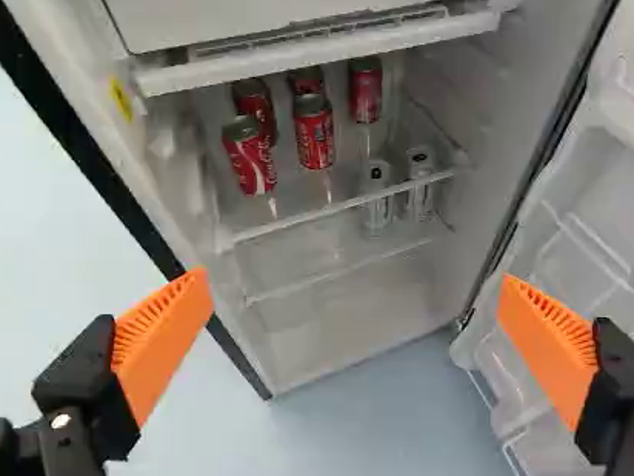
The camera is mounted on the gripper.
Side to side, the width of the red drink can at (246, 145) is about 2.1 in.
Along the camera's viewing axis, the red drink can at (246, 145) is 18.6 in out.
At its longest, the red drink can at (246, 145) measures roughly 4.3 in.
